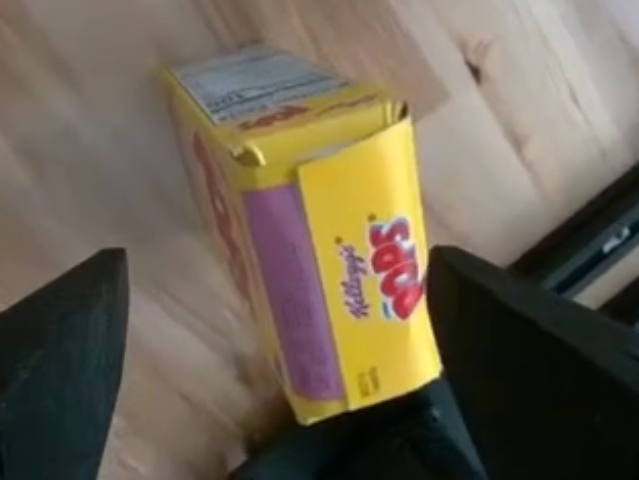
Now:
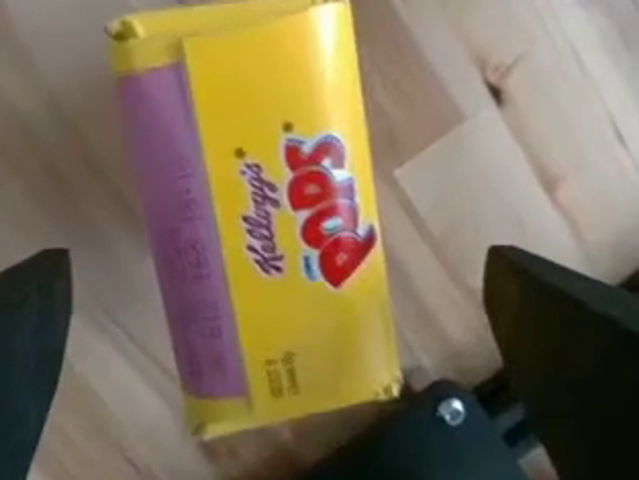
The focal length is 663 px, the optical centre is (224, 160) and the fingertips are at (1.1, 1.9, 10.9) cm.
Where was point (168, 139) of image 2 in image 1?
[286, 236]
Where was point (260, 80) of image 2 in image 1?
[351, 188]
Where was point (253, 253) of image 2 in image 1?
[349, 305]
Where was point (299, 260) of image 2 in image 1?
[379, 306]
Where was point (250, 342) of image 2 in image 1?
[347, 363]
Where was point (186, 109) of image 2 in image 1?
[300, 215]
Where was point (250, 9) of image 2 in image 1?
[340, 128]
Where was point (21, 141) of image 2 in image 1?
[72, 151]
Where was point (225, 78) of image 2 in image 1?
[327, 191]
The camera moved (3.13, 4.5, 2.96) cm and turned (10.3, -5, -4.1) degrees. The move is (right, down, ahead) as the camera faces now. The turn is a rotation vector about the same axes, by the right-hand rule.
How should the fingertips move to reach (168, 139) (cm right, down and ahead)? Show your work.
Match in image 1: (286, 236)
Lens distortion: small
With the camera's turn undone = (286, 236) rotated by (-10.3, 5, 4.1) degrees = (338, 369)
Parallax in y = 369 - 139 = 230 px
Pixels from centre = 369 - 160 = 209 px
Depth = (focal length * move down - pixels from centre * move ahead) / parallax = (663 * 4.5 - 209 * 2.96) / 230 = (2983.5 - 618.64) / 230 = 2364.86 / 230 = 10.3 cm
Right of the camera = (x - centre x) * depth / focal length = (168 - 224) * 10.3 / 663 = -0.9 cm
Down from the camera = (y - centre y) * depth / focal length = (139 - 160) * 10.3 / 663 = -0.3 cm
From the fingertips = (right, down, depth) - fingertips = (-0.9, -0.3, 10.3) - (1.1, 1.9, 10.9) = (-2.0, -2.2, -0.6) cm
Between the fingers? no
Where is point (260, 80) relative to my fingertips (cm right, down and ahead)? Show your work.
Match in image 1: (351, 188)
Lens distortion: small
With the camera's turn undone = (351, 188) rotated by (-10.3, 5, 4.1) degrees = (410, 323)
Parallax in y = 323 - 80 = 243 px
Pixels from centre = 323 - 160 = 163 px
Depth = (focal length * move down - pixels from centre * move ahead) / parallax = (663 * 4.5 - 163 * 2.96) / 243 = (2983.5 - 482.48) / 243 = 2501.02 / 243 = 10.3 cm
Right of the camera = (x - centre x) * depth / focal length = (260 - 224) * 10.3 / 663 = 0.6 cm
Down from the camera = (y - centre y) * depth / focal length = (80 - 160) * 10.3 / 663 = -1.2 cm
From the fingertips = (right, down, depth) - fingertips = (0.6, -1.2, 10.3) - (1.1, 1.9, 10.9) = (-0.5, -3.1, -0.6) cm
Between the fingers? no
